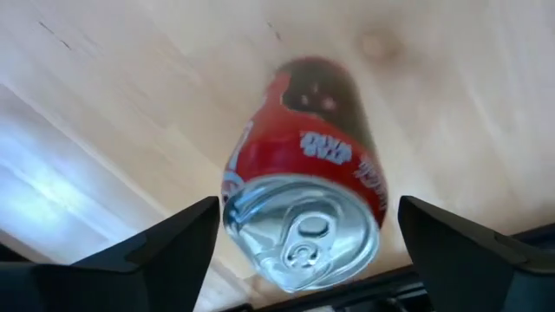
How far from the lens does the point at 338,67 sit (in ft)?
0.595

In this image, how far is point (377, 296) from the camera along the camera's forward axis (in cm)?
27.8

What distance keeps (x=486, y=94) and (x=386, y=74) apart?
0.218 ft

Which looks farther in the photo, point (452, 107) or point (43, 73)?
point (43, 73)

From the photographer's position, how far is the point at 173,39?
0.607ft

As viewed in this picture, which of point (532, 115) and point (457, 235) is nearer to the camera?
point (457, 235)

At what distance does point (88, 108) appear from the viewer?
0.225 meters

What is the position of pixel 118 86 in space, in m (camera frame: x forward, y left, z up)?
(0.210, 0.122, 0.055)

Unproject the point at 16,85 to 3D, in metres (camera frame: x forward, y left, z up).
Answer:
(0.221, 0.210, 0.059)

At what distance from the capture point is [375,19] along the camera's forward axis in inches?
6.44

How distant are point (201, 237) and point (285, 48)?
135 mm

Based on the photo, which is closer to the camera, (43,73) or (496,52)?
(496,52)

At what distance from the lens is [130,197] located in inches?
10.93

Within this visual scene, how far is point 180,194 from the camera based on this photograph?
10.48 inches

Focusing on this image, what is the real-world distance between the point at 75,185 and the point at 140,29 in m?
0.185

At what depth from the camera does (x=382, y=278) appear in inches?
11.41

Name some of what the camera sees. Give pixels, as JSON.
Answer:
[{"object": "red can", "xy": [303, 165]}]

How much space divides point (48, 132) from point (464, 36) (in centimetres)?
32.5
